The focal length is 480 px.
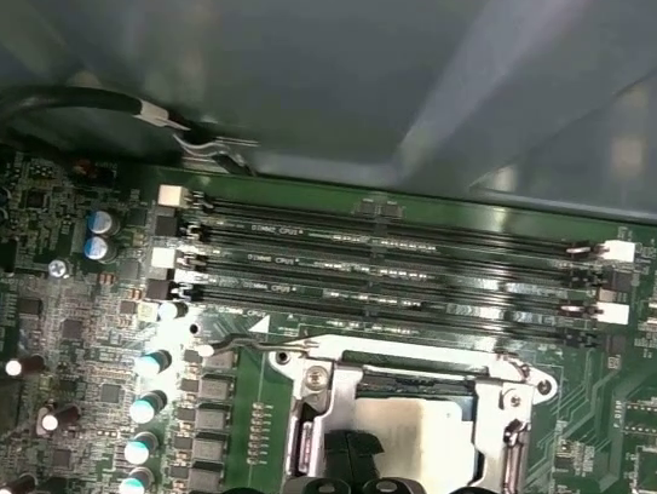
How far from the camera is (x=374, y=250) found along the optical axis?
17.1 cm

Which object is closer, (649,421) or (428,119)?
(428,119)

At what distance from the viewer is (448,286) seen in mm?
171

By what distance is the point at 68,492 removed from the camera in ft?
0.526

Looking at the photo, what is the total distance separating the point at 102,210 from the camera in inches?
6.66

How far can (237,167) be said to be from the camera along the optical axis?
0.564ft

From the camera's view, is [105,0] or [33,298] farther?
[33,298]

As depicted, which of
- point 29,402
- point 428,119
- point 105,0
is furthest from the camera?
point 29,402

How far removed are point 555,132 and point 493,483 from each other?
11.9cm

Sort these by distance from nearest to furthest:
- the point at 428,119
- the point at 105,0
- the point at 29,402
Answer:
the point at 105,0, the point at 428,119, the point at 29,402

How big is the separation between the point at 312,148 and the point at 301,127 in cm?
1.8

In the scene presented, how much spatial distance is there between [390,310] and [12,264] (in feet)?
0.441

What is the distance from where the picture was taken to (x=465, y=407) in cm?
16.3

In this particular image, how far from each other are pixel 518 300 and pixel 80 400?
0.159 meters

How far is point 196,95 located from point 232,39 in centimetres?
3.2

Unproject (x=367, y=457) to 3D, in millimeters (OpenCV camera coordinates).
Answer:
(11, 61, 137)

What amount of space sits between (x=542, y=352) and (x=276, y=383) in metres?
0.096

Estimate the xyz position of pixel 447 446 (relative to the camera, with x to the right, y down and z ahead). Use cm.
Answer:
(4.1, 6.8, 16.2)

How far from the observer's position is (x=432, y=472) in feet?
0.531

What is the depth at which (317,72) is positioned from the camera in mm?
101

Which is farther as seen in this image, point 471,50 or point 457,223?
point 457,223

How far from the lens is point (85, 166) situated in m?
0.156

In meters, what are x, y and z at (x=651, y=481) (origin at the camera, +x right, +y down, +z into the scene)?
(0.117, 0.085, 0.171)
